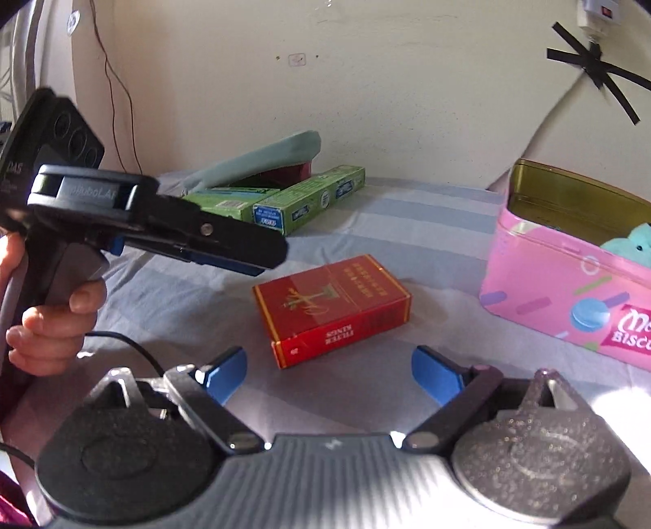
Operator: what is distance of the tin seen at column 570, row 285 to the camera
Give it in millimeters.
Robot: About 136 mm
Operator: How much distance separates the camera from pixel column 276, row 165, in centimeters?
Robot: About 37.7 cm
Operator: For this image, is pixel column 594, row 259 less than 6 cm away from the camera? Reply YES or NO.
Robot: NO
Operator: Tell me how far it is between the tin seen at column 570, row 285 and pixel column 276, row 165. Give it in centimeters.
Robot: About 35.6 cm
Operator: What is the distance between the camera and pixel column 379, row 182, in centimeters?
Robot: About 43.8 cm
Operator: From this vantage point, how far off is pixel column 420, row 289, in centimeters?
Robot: About 21.7 cm
